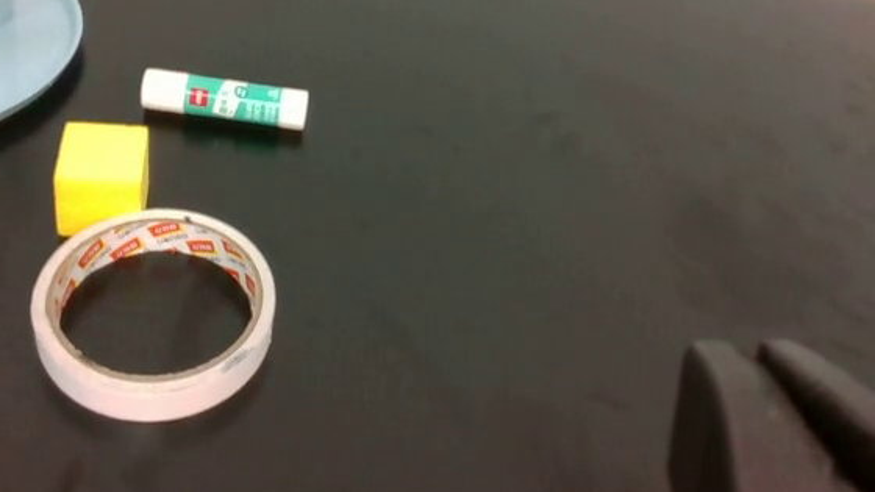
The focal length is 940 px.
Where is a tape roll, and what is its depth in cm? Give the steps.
Pixel: (113, 394)
Endpoints: (32, 315), (274, 315)
Span in pixels = 274 - 32 = 242 px
Physical span ~ 9.0 cm
Depth = focal length * physical span / span in pixels = 940 * 9.0 / 242 = 35.0 cm
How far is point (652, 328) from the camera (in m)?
0.424
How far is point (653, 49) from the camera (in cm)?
59.6
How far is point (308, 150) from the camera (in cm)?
47.6
